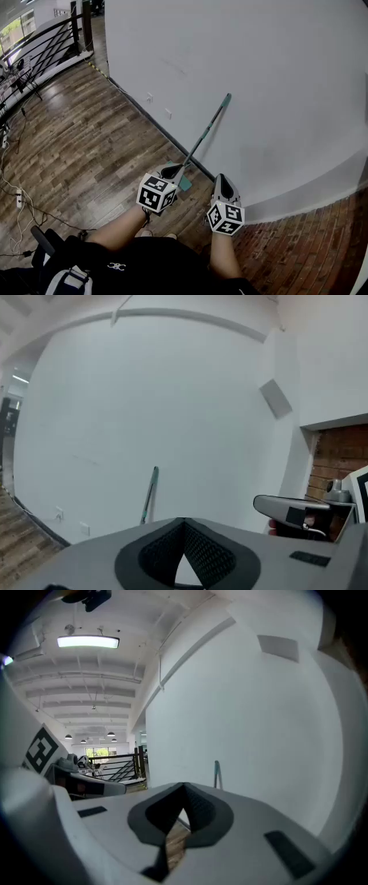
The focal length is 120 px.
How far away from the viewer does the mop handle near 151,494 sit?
24.5 inches.

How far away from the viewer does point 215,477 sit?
25.1 inches.

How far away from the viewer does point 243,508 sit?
24.7 inches.

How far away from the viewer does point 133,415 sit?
25.8 inches.

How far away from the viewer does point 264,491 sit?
25.1 inches.

